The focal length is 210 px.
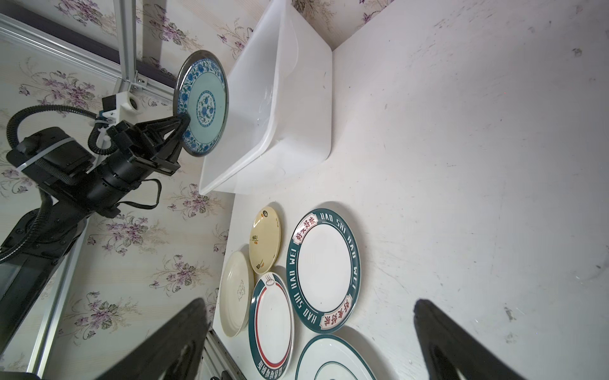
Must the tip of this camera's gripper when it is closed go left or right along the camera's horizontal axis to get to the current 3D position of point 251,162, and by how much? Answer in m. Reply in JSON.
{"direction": "left", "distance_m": 0.091}

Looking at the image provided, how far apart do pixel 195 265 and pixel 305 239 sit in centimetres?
54.1

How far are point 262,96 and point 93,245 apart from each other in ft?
2.048

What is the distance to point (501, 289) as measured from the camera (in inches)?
7.54

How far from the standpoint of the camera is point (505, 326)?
18.5 cm

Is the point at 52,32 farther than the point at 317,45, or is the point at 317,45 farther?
the point at 52,32

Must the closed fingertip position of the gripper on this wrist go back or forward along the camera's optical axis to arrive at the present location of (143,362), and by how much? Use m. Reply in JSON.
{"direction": "back", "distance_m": 0.033}

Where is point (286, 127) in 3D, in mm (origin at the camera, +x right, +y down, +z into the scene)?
(-30, -86, 322)

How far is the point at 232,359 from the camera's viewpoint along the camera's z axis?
57.7 centimetres

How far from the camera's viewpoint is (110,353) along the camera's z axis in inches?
23.62

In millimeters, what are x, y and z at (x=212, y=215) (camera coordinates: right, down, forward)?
(-352, 95, 802)

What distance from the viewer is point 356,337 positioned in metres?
0.295

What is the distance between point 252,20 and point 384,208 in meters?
0.502

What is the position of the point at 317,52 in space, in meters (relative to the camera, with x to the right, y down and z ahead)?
(0.022, -0.244, 0.411)

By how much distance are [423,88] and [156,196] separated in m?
0.787

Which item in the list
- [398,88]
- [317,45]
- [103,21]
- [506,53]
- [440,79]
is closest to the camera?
[506,53]

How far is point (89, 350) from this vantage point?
0.578m

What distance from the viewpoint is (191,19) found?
52.8cm

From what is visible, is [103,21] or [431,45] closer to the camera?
[431,45]

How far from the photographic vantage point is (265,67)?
550 millimetres

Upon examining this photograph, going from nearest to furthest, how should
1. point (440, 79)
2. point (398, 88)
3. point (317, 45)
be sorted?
point (440, 79) < point (398, 88) < point (317, 45)

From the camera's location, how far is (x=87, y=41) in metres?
0.618

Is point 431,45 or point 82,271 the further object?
point 82,271

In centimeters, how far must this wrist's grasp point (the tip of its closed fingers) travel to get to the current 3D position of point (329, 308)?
27.2

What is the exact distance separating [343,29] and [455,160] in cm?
37.7

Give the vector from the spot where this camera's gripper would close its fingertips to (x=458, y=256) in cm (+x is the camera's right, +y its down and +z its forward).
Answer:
(15.8, 1.5, 12.6)
